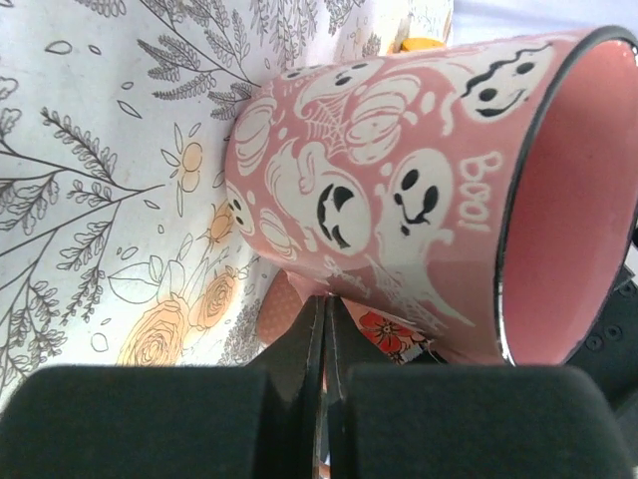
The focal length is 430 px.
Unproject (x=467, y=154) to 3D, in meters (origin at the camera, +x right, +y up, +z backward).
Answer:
(0.030, 0.017, -0.087)

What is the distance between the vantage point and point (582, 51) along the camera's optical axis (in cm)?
8.3

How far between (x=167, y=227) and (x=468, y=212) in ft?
0.326

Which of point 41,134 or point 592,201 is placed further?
point 592,201

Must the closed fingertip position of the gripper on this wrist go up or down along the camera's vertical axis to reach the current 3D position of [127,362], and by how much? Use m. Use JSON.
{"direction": "down", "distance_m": 0.021}

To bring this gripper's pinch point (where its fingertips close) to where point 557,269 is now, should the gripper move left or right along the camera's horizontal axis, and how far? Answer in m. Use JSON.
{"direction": "right", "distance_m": 0.075}

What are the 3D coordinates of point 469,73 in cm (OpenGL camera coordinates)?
(3.4, 3.7, -9.6)

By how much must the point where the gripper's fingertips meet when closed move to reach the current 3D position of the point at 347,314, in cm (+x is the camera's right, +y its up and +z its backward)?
(0.5, 0.0, 3.1)

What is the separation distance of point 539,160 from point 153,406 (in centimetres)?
13.0

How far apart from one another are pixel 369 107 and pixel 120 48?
0.063 m

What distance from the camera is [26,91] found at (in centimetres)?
8.8

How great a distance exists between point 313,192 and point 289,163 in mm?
14

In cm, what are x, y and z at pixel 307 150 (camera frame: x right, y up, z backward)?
(-0.3, 2.6, -12.4)

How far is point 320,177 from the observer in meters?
0.119

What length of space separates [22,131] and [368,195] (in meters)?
0.076

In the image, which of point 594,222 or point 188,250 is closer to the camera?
point 594,222

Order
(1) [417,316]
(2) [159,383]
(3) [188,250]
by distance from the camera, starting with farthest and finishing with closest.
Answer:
(3) [188,250]
(1) [417,316]
(2) [159,383]

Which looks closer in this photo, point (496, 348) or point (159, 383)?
point (159, 383)

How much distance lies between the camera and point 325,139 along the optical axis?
0.119 m

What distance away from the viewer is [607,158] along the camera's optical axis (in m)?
0.122

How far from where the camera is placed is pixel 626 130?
0.379 feet

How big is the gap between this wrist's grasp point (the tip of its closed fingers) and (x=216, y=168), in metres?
0.063

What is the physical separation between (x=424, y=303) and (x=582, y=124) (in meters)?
0.071

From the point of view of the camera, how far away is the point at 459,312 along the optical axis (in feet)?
0.315

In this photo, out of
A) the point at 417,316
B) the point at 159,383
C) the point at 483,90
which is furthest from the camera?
the point at 417,316

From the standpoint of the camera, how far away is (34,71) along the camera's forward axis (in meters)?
0.088

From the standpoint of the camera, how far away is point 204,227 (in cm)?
16.6
